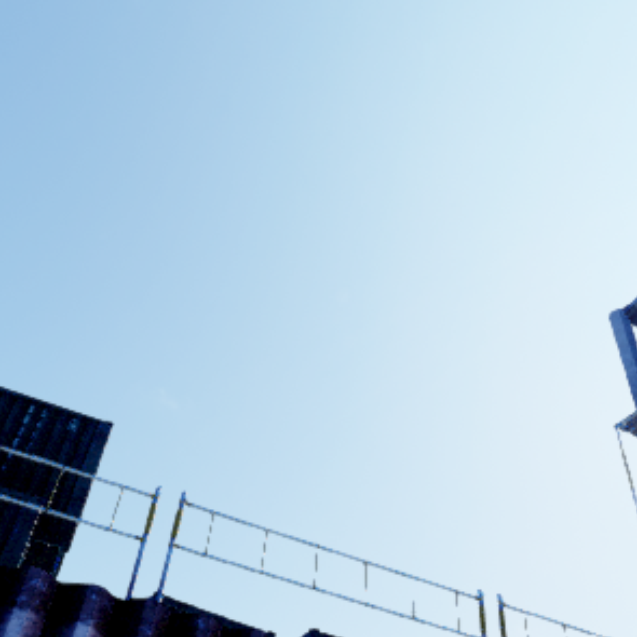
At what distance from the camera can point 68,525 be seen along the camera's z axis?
1093 centimetres

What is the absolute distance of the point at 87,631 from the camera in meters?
5.36

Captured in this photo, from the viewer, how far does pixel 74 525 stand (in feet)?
36.0

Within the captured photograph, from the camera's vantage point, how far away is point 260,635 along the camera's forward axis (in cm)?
599

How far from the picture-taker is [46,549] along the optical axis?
1079 cm
